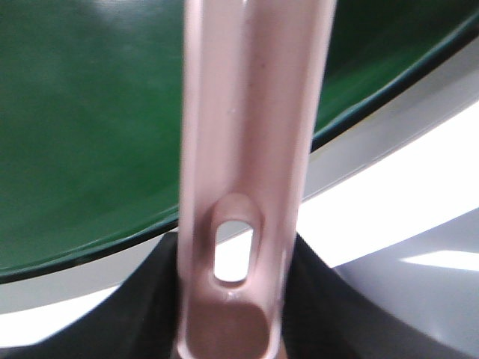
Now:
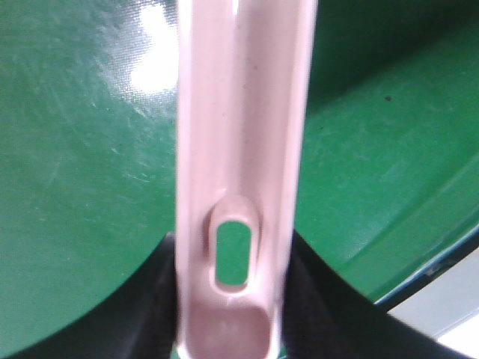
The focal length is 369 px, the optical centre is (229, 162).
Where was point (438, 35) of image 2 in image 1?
out of view
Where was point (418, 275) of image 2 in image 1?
[464, 28]
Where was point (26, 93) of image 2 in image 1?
out of view
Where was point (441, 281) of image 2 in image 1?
out of view
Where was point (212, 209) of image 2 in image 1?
moved
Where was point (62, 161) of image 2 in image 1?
out of view
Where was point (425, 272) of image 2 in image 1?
[477, 21]
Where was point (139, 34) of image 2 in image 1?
out of view
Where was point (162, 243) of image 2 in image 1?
on the gripper
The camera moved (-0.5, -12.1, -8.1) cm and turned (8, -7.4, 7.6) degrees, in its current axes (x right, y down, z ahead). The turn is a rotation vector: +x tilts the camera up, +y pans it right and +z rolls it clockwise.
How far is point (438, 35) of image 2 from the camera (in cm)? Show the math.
In image 1: out of view, so can't triangulate
Depth by eye ≈ 15.1 cm
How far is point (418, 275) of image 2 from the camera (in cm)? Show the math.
In image 1: (464, 28)
Lens distortion: small
Corrected for the turn = (464, 28) rotated by (-8, 7.4, -7.6) degrees = (505, 40)
Parallax in y = 40 - 275 = -235 px
Pixels from centre = 40 - 162 = -122 px
Depth = (focal length × move down - pixels from centre × move ahead) / parallax = (369 × (-12.1) - (-122) × (-8.1)) / (-235) = (-4464.9 - 988.2) / (-235) = -5453.1 / (-235) = 23.2 cm
